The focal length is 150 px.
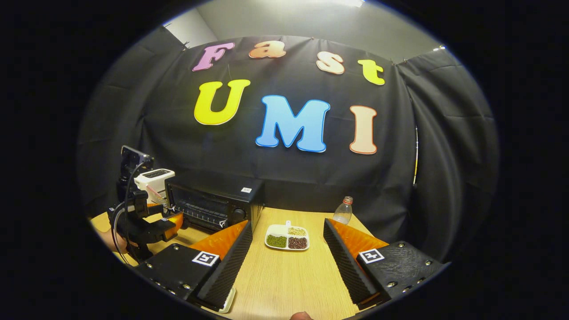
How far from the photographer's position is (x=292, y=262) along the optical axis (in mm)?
322

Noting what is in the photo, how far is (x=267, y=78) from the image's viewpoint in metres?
0.662

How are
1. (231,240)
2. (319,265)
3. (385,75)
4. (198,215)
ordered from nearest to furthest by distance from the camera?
(231,240) < (319,265) < (198,215) < (385,75)

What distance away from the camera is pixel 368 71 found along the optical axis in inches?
26.37

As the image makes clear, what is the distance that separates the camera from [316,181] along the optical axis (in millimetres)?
696

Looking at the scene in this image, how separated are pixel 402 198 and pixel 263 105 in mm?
1067

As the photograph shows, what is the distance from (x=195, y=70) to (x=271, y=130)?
80.8cm

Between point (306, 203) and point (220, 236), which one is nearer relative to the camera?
point (220, 236)

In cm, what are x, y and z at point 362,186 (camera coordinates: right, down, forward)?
(42.3, 14.6, 69.2)

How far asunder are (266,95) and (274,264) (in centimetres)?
81.5

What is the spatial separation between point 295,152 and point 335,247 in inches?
23.84

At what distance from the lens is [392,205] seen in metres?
0.680

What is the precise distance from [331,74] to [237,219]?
939mm

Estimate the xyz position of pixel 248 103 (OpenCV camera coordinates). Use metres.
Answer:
(-0.195, -0.357, 0.667)

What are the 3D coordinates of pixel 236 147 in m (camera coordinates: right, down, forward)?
(-0.248, -0.089, 0.684)

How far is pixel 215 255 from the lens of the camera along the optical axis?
66 mm

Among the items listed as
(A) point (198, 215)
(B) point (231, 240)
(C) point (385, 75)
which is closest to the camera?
(B) point (231, 240)

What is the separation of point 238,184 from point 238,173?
223 millimetres

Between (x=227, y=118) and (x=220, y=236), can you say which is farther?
(x=227, y=118)

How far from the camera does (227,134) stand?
0.678 m

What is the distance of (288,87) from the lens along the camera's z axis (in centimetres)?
66.5

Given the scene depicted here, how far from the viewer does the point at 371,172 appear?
68.5 cm

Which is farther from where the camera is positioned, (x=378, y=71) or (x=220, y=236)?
(x=378, y=71)
